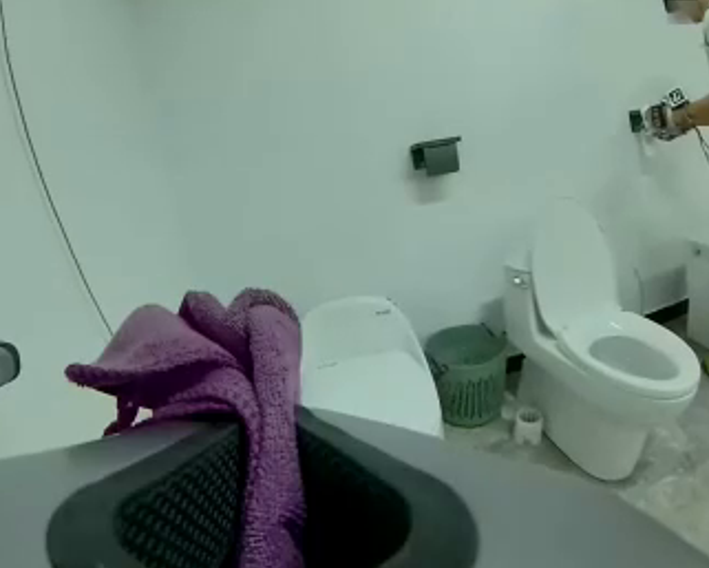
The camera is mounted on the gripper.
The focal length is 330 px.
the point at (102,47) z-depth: 80 cm
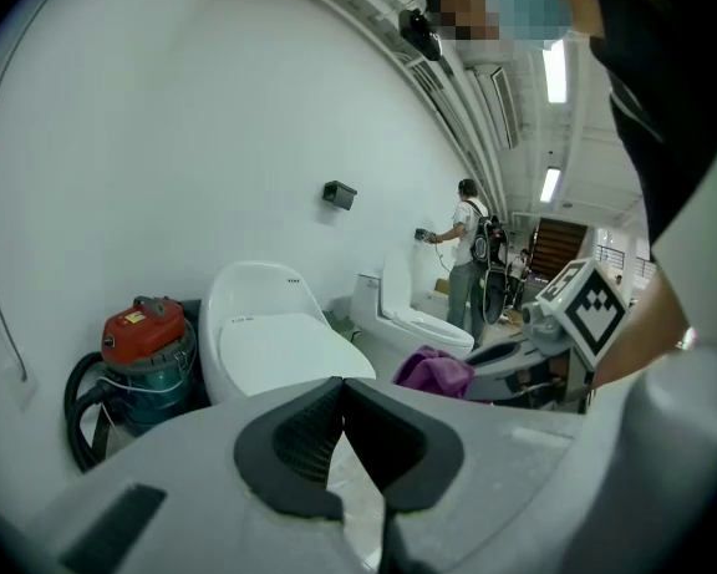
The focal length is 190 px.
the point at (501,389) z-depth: 13 cm
